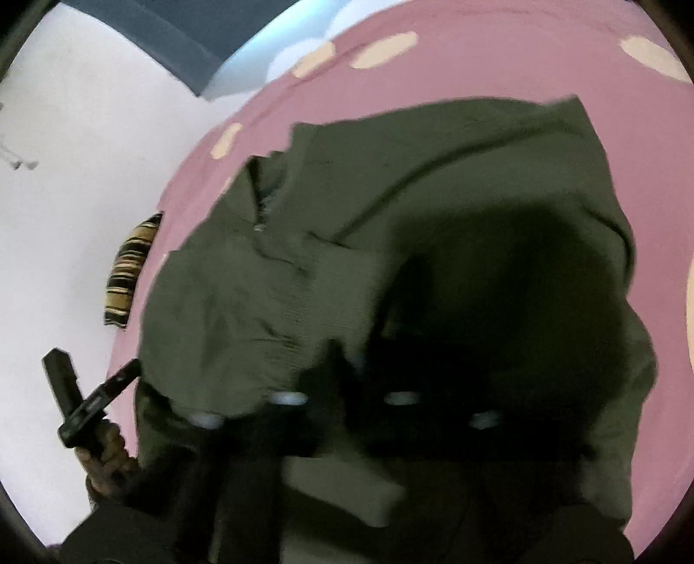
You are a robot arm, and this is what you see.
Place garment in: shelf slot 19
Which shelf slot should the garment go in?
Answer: Slot 19
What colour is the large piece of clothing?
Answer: It is dark olive green.
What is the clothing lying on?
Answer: A pink sheet with pale spots
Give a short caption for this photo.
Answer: Rumpled clothing below a robot gripper
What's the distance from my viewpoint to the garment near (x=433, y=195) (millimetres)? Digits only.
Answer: 151
